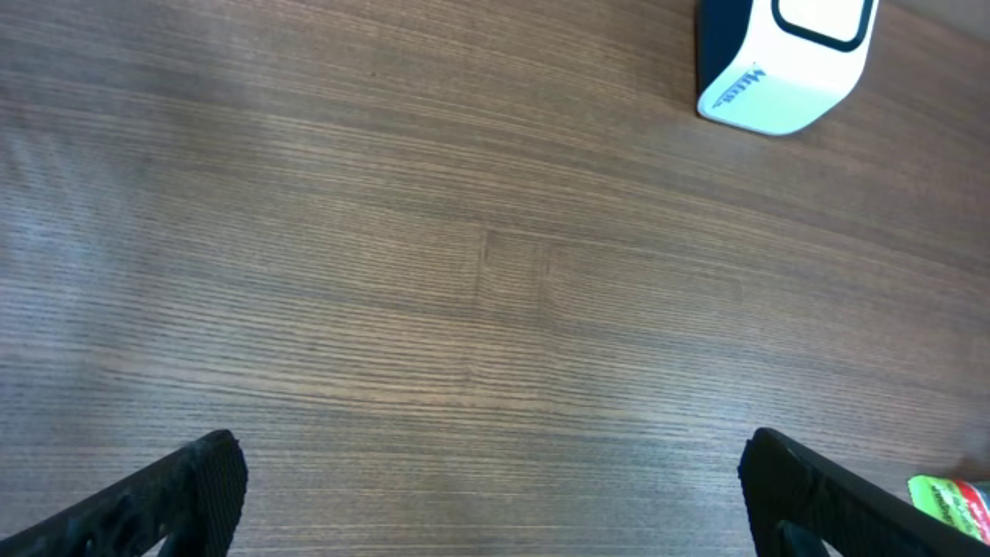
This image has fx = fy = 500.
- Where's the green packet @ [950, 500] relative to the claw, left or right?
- Going by the photo, right.
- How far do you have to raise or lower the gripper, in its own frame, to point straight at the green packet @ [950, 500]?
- The gripper should go 195 mm down.
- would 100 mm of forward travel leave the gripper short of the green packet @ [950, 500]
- Yes.
